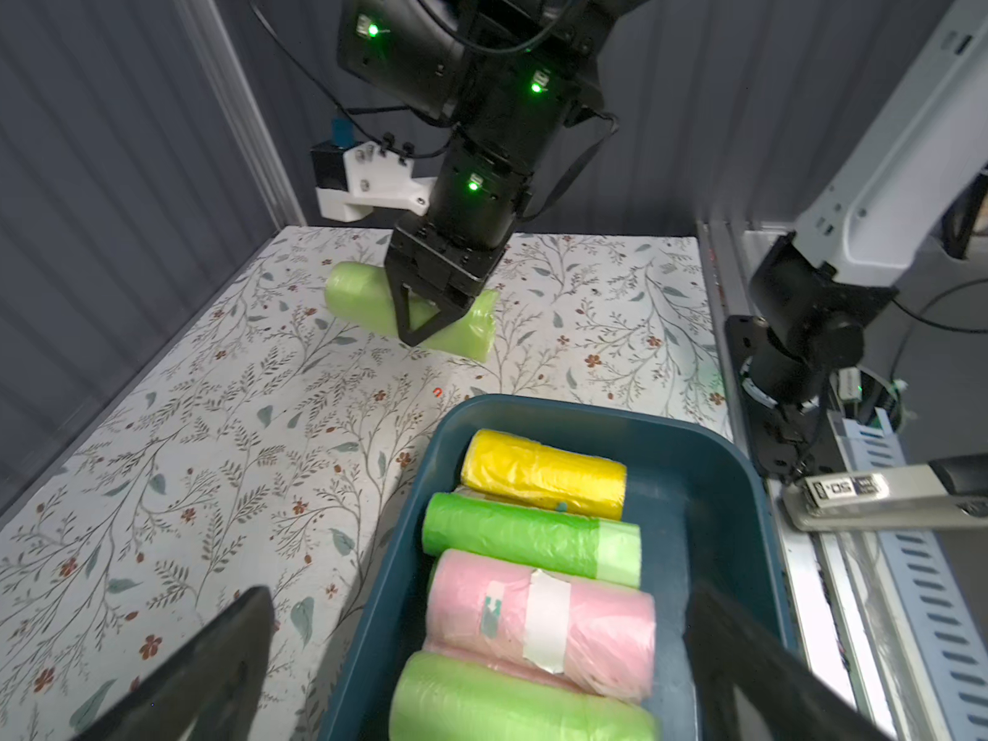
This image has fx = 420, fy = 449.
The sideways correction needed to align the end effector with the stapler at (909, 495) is three hundred fifteen millimetres to the right.
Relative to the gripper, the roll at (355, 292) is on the left.
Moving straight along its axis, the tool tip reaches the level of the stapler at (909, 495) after one hundred sixty-eight millimetres.
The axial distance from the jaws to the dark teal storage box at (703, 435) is two hundred five millimetres.
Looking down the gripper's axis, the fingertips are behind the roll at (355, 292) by two hundred sixty millimetres.
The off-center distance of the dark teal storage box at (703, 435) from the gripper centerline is one hundred seventy-eight millimetres to the right.
